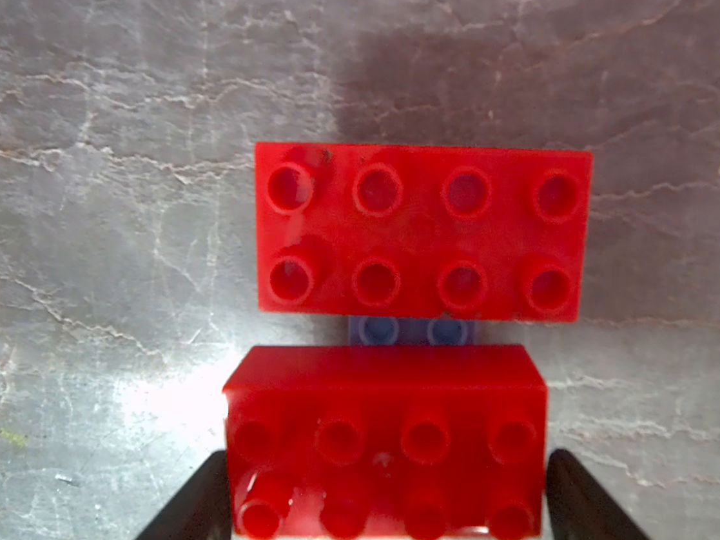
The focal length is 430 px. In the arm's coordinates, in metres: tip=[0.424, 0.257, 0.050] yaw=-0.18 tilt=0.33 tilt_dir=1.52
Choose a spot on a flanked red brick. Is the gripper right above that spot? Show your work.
Flanked red brick: pixel (384, 390)
Where the gripper would land: (394, 480)
Offset right in the image: about -0.002 m
Offset up in the image: about 0.022 m
Image right, in the arm's axes = (cos(yaw), sin(yaw)) = (cos(-0.18), sin(-0.18)) = (0.984, -0.179)
Image up, in the arm's axes = (-sin(yaw), cos(yaw)) = (0.179, 0.984)
Move = offset right * image right + offset up * image up = -0.002 * (0.984, -0.179) + 0.022 * (0.179, 0.984) = (0.002, 0.022) m
Goal = tip + move = (0.424, 0.257) + (0.002, 0.022) = (0.426, 0.279) m
Length of the move = sqrt(0.002^2 + 0.022^2) = 0.022 m
Lined up (within 0.02 m)? 0.022 >= 0.02, so no
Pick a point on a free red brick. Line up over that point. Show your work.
Free red brick: pixel (423, 232)
Where the gripper would land: (394, 480)
Offset right in the image: about 0.005 m
Offset up in the image: about 0.052 m
Image right, in the arm's axes = (cos(yaw), sin(yaw)) = (cos(-0.18), sin(-0.18)) = (0.984, -0.179)
Image up, in the arm's axes = (-sin(yaw), cos(yaw)) = (0.179, 0.984)
Move = offset right * image right + offset up * image up = 0.005 * (0.984, -0.179) + 0.052 * (0.179, 0.984) = (0.014, 0.050) m
Goal = tip + move = (0.424, 0.257) + (0.014, 0.050) = (0.438, 0.307) m
Length of the move = sqrt(0.014^2 + 0.050^2) = 0.052 m
Lined up before moving (within 0.02 m)? 0.052 >= 0.02, so no
